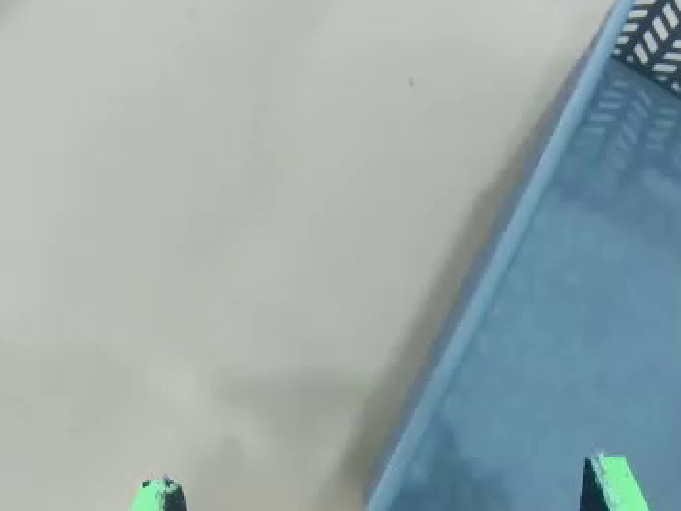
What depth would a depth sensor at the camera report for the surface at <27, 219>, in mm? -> 324
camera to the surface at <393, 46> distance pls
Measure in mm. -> 359
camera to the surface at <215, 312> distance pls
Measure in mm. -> 318
